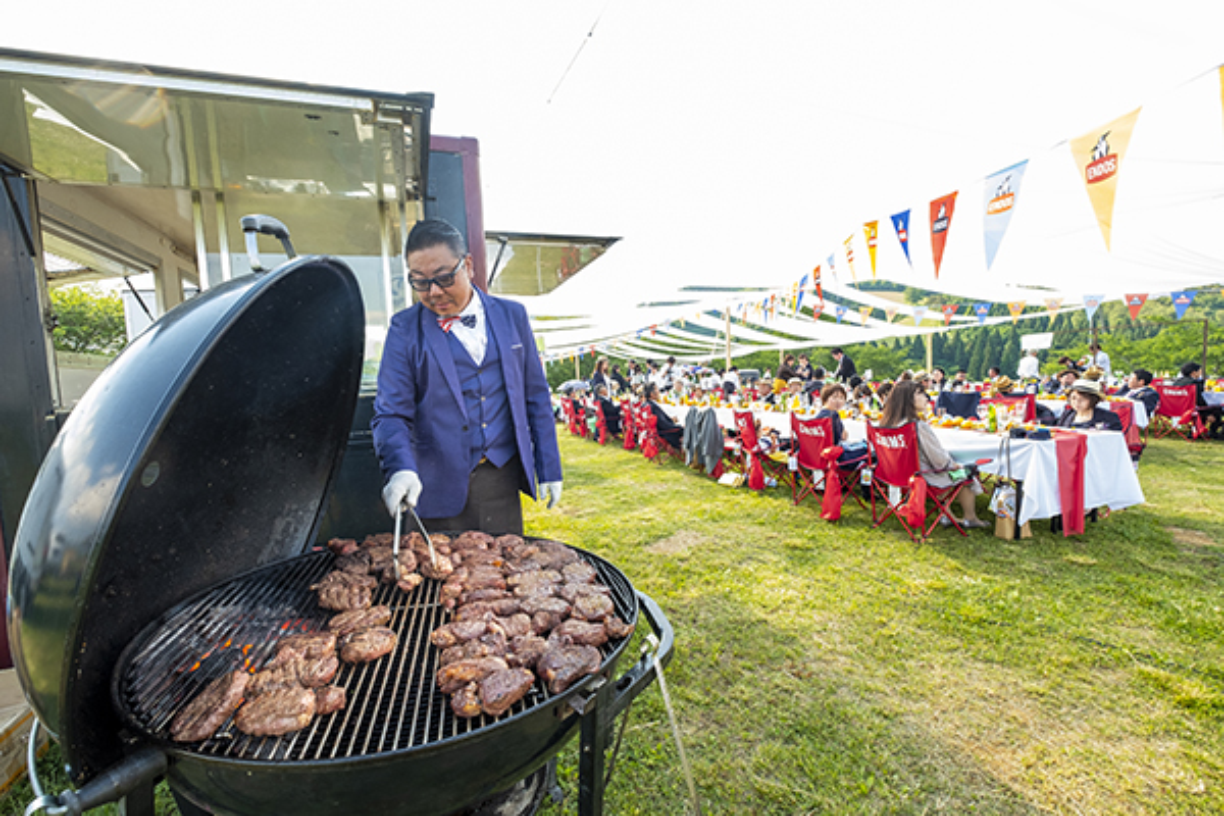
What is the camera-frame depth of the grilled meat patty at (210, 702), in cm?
114.2
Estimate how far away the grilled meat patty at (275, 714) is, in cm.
114.8
